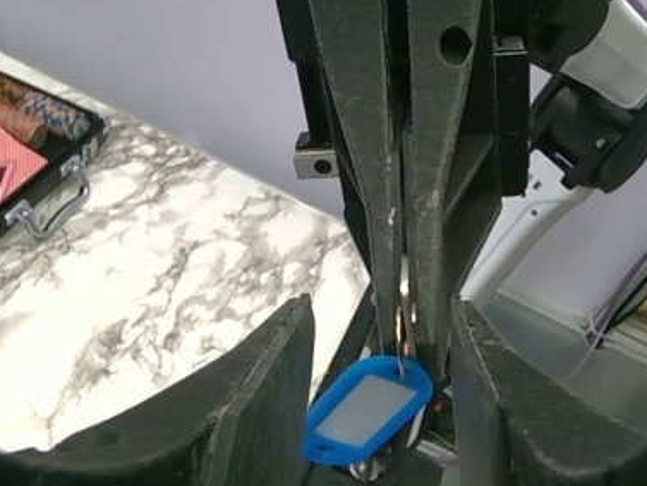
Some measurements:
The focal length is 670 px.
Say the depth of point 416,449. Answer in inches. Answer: 27.7 inches
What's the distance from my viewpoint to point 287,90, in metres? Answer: 0.899 metres
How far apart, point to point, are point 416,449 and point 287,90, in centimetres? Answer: 48.4 centimetres
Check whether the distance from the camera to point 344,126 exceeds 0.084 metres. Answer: Yes
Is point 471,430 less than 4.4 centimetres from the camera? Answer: No
